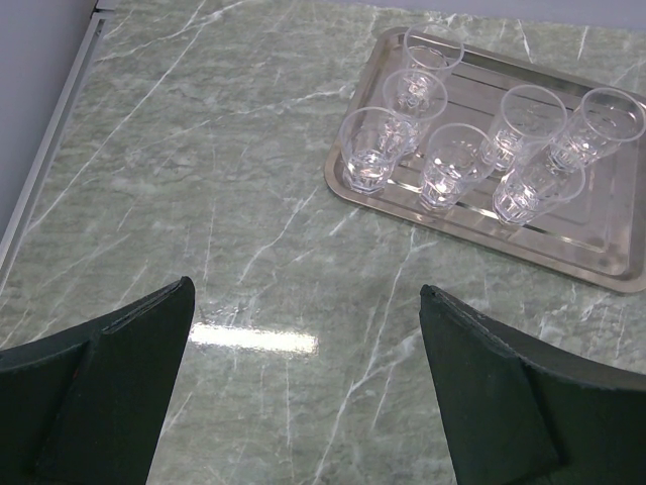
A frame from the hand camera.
Prompt: Depth to point 36,186, please. Give it in inches. Use a full sentence.
Response: The photo places point 36,186 at a depth of 16.9 inches.

Prompt: What's the range from the camera to point 413,394, in inches? Use a full sentence.
Response: The photo places point 413,394 at a depth of 13.8 inches.

Prompt: how far is it the tray at 606,271 to point 197,468
Give it in inches. Tell me briefly.
Response: Straight-line distance, the tray at 606,271 to point 197,468: 16.9 inches.

Prompt: Not the pixel distance, the real one: how far is point 413,394 from point 236,361, in inches? Use a full sentence.
Response: In the real scene, point 413,394 and point 236,361 are separated by 6.4 inches, point to point.

Prompt: Distance between point 36,186 and point 24,60 please
Give it in inches. Use a full sentence.
Response: The distance from point 36,186 to point 24,60 is 5.9 inches.

Prompt: Pick the farther one: point 197,468 or point 24,60. Use a full sentence.
Response: When point 197,468 and point 24,60 are compared by camera distance, the farther is point 24,60.

Prompt: What's the distance to the tray at 606,271 from the camera position, in inches? Use a full sentence.
Response: Seen from the camera, the tray at 606,271 lies at a depth of 15.6 inches.

Prompt: Depth check: which is nearer the camera, point 215,64 or point 236,361? Use a full sentence.
Response: When point 215,64 and point 236,361 are compared by distance to the camera, the closer is point 236,361.

